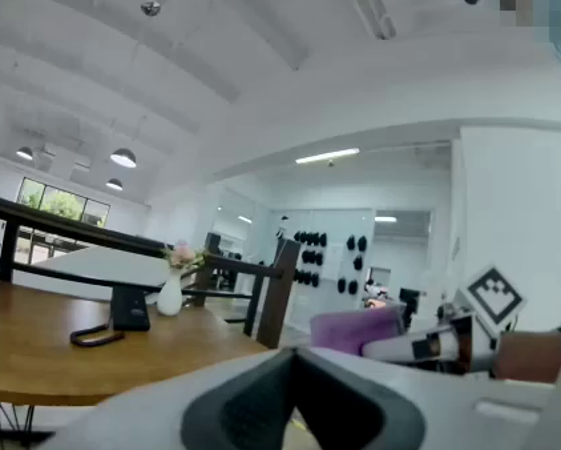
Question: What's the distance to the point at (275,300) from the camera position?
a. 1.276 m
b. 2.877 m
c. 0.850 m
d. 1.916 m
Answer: d

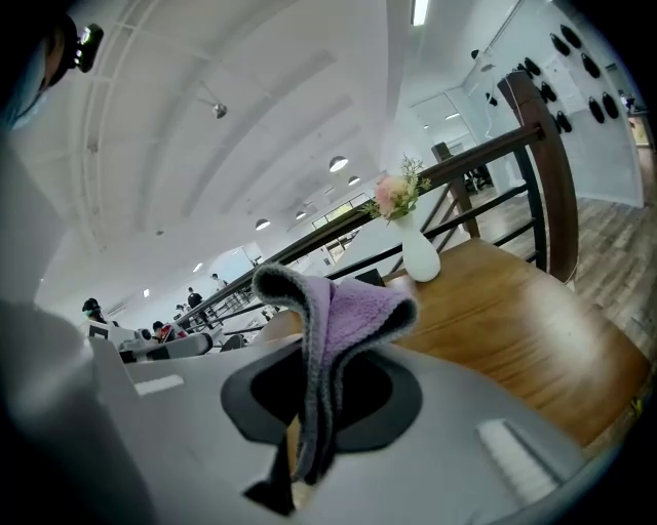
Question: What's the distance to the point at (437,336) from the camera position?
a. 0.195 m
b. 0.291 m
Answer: b

